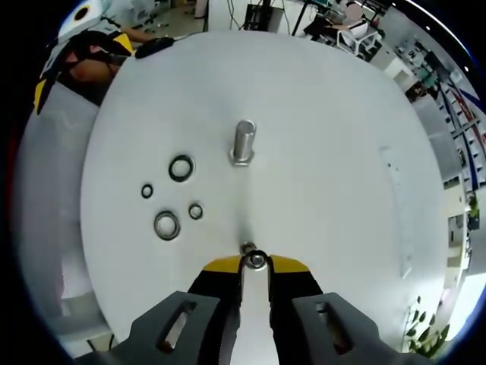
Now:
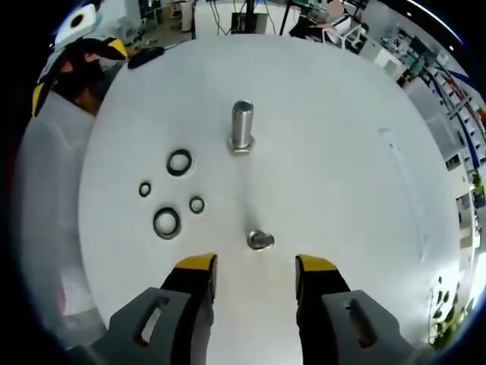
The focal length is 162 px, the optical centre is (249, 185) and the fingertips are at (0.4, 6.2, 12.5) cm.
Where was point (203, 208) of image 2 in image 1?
[201, 215]
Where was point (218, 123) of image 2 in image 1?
[221, 131]
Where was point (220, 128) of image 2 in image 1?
[222, 138]
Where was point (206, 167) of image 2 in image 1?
[207, 176]
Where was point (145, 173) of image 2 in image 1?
[147, 176]
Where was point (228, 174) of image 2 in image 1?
[227, 185]
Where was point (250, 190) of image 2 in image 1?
[247, 202]
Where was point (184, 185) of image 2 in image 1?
[184, 191]
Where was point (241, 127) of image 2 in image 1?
[243, 145]
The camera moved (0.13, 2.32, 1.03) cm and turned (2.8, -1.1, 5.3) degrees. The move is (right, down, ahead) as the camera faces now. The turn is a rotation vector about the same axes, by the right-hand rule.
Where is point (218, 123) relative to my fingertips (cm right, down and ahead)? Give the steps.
Match in image 1: (221, 131)
Lens distortion: too large to triangulate
Estimated depth ≈ 20.1 cm
Right of the camera ≈ -4.2 cm
Down from the camera ≈ -8.3 cm
From the fingertips = (right, down, depth) − fingertips = (-4.2, -8.3, 20.1) − (0.4, 6.2, 12.5) = (-4.6, -14.5, 7.6) cm
Between the fingers? no
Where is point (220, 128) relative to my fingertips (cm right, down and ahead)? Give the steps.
Match in image 1: (222, 138)
Lens distortion: small
Corrected for the turn = (222, 138) rotated by (-2.8, 1.1, -5.3) degrees = (222, 149)
Parallax in y = 149 − 128 = 21 px
Pixels from centre = 149 − 185 = -36 px
Depth = (focal length × move down − pixels from centre × move ahead) ÷ parallax = (162 × 2.32 − (-36) × 1.03) ÷ 21 = (375.84 − (-37.08)) ÷ 21 = 412.92 ÷ 21 = 19.7 cm
Right of the camera ≈ -3.7 cm
Down from the camera ≈ -7.4 cm
From the fingertips = (right, down, depth) − fingertips = (-3.7, -7.4, 19.7) − (0.4, 6.2, 12.5) = (-4.1, -13.6, 7.2) cm
Between the fingers? no
